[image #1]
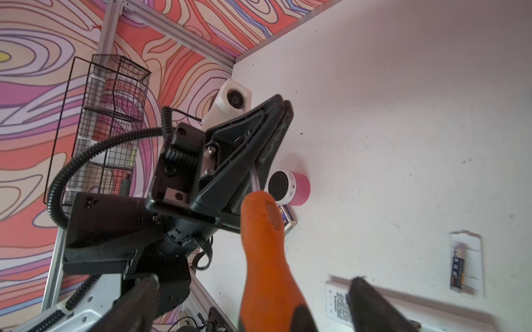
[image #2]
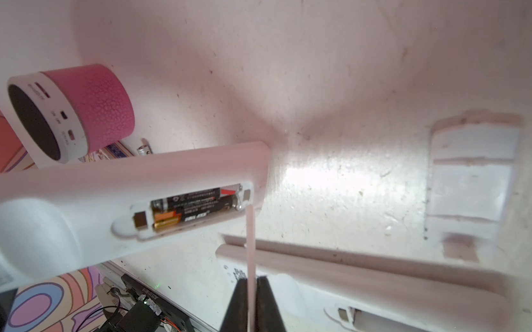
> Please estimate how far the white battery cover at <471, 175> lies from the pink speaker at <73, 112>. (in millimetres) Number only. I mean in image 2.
225
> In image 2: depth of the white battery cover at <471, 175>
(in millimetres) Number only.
93
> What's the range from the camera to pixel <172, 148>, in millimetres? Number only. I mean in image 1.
162
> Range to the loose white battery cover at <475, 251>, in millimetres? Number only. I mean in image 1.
244
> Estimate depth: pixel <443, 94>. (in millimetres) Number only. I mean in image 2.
85
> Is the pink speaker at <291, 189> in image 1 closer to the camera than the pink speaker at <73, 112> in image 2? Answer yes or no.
No.
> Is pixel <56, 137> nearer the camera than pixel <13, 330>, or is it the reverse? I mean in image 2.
pixel <56, 137>
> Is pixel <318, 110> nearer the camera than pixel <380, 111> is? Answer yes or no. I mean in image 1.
No.
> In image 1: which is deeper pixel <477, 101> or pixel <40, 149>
pixel <40, 149>
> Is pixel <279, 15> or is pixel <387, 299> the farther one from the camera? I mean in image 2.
pixel <387, 299>
